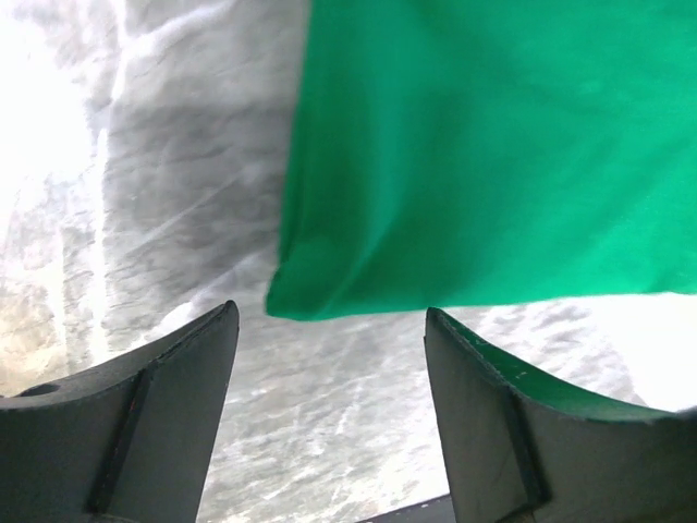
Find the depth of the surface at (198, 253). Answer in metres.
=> 0.146m
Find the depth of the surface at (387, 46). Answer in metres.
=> 0.114m
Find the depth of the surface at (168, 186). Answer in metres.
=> 0.128m
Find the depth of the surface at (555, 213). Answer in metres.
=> 0.172m
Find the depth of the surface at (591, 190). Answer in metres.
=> 0.168m
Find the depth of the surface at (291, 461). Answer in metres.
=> 0.254m
